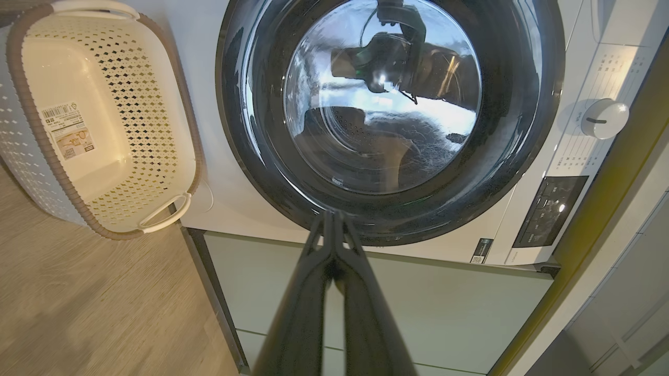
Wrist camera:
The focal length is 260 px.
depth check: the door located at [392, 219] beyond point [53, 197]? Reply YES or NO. YES.
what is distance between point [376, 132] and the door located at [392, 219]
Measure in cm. Best guess: 15.4cm.
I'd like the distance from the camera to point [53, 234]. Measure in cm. 37.3cm or so.
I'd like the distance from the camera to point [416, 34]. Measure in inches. 13.8in or so.
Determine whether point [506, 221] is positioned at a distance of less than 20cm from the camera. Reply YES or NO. NO.
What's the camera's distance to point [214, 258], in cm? The camera is 64.7cm from point [214, 258].
